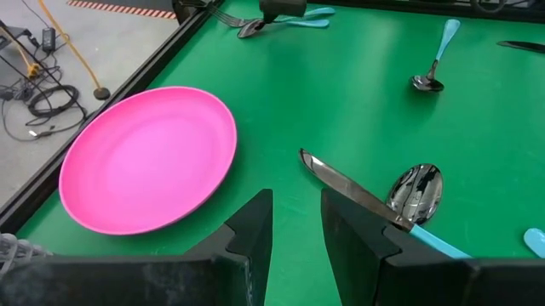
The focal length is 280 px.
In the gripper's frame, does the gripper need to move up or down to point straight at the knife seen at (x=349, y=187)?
Down.

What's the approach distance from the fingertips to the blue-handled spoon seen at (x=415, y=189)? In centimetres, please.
12.3 centimetres.

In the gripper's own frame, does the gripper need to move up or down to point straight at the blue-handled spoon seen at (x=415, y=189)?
Down.

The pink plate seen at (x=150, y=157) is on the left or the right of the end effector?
Left.

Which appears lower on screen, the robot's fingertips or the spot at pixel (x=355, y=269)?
The spot at pixel (x=355, y=269).

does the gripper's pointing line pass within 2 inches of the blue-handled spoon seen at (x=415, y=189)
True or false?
False.

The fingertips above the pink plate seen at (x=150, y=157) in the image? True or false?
False.

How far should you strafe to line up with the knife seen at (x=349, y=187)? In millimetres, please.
61 millimetres right.

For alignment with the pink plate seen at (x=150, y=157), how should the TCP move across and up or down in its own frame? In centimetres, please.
15.6 centimetres left and 5.7 centimetres down.

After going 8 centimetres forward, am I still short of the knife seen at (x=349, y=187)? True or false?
True.

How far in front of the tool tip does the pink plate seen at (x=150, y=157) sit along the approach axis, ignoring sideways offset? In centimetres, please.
20.4 centimetres.

